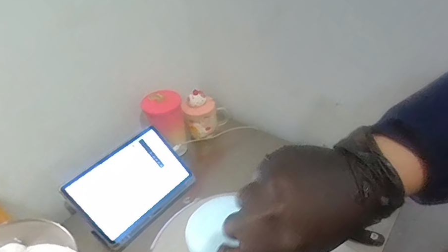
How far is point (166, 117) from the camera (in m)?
0.840
